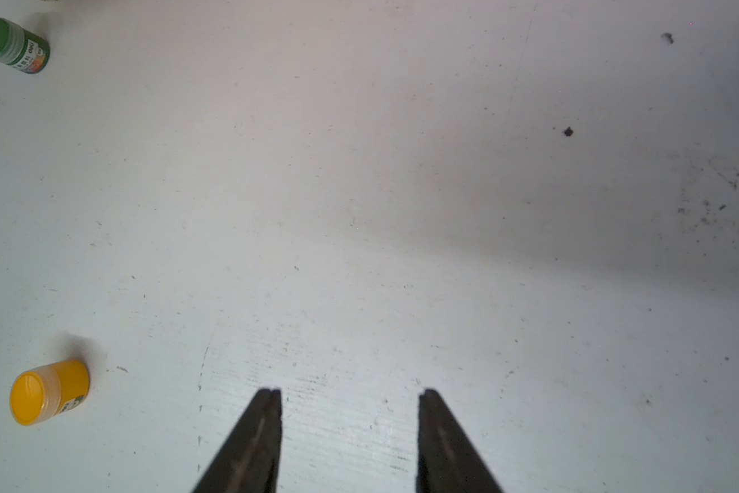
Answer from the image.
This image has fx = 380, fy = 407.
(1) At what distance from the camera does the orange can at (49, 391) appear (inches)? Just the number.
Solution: 10.1
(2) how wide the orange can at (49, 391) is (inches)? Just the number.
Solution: 1.3
